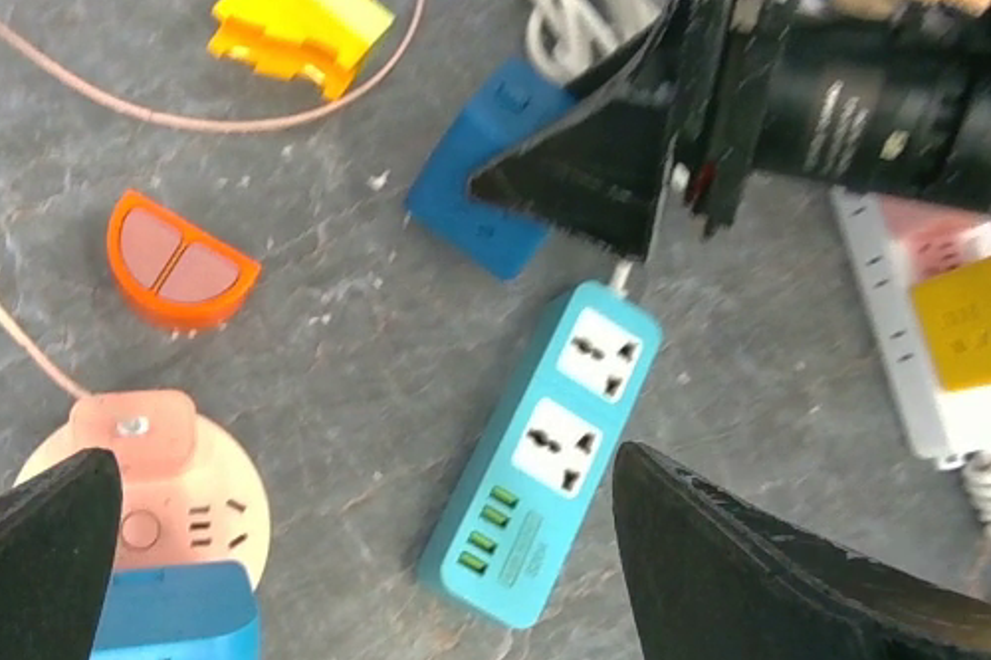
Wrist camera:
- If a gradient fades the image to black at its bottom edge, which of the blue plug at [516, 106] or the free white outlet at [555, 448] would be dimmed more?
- the free white outlet
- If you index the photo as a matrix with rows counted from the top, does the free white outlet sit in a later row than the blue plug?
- yes
